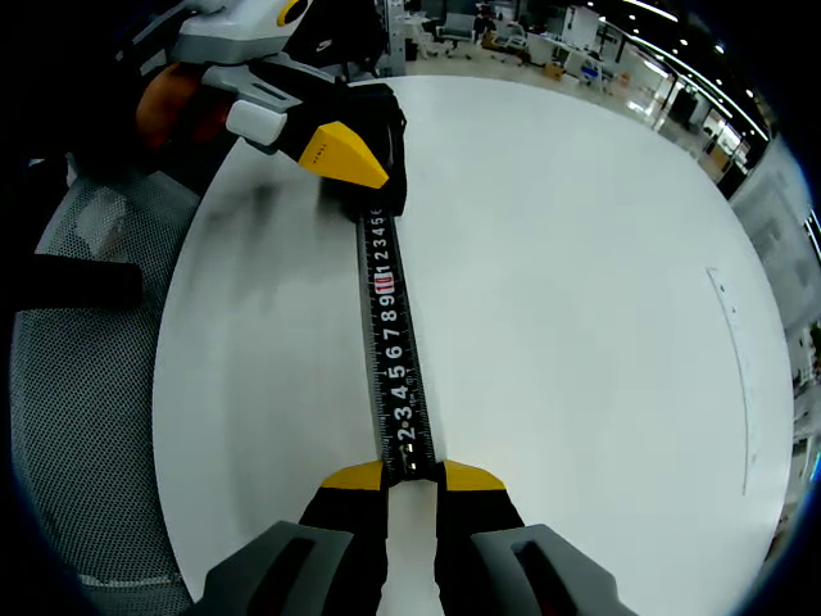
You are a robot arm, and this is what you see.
The tape measure @ (398,390): how wide? (Unit: millimetres) Just the number.
24
